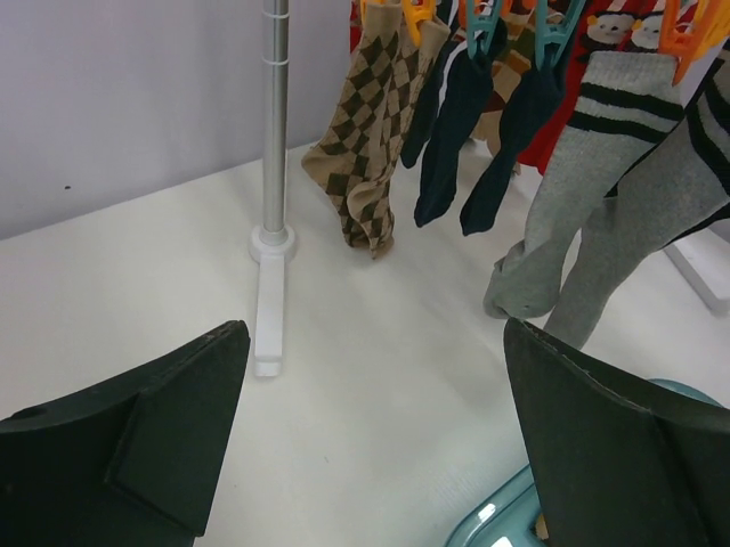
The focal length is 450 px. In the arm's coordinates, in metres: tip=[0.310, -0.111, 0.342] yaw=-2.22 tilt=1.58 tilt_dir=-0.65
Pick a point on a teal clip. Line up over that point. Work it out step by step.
Teal clip: pixel (549, 33)
Going straight down, the gripper lands at: (321, 536)
Gap right in the picture ≈ 0.107 m
Gap up in the picture ≈ 0.205 m
Picture right, in the arm's axes = (cos(yaw), sin(yaw)) = (cos(-2.22), sin(-2.22)) = (-0.605, -0.797)
Picture up, in the arm's axes = (-sin(yaw), cos(yaw)) = (0.797, -0.605)
Move = gap right × picture right + gap up × picture up = 0.107 × (-0.605, -0.797) + 0.205 × (0.797, -0.605) = (0.099, -0.209) m
New position = tip + move = (0.310, -0.111) + (0.099, -0.209) = (0.409, -0.320) m
Distance to move = √(0.099² + (-0.209)²) = 0.231 m
Lined up before the move (within 0.02 m)? 0.231 ≥ 0.02, so no
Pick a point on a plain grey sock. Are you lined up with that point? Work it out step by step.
Plain grey sock: pixel (678, 187)
Going straight down, the gripper lands at: (321, 536)
Gap right in the picture ≈ 0.180 m
Gap up in the picture ≈ 0.123 m
Picture right, in the arm's axes = (cos(yaw), sin(yaw)) = (cos(-2.22), sin(-2.22)) = (-0.605, -0.797)
Picture up, in the arm's axes = (-sin(yaw), cos(yaw)) = (0.797, -0.605)
Move = gap right × picture right + gap up × picture up = 0.180 × (-0.605, -0.797) + 0.123 × (0.797, -0.605) = (-0.011, -0.218) m
New position = tip + move = (0.310, -0.111) + (-0.011, -0.218) = (0.299, -0.329) m
Distance to move = √((-0.011)² + (-0.218)²) = 0.218 m
Lined up (within 0.02 m)? 0.218 ≥ 0.02, so no
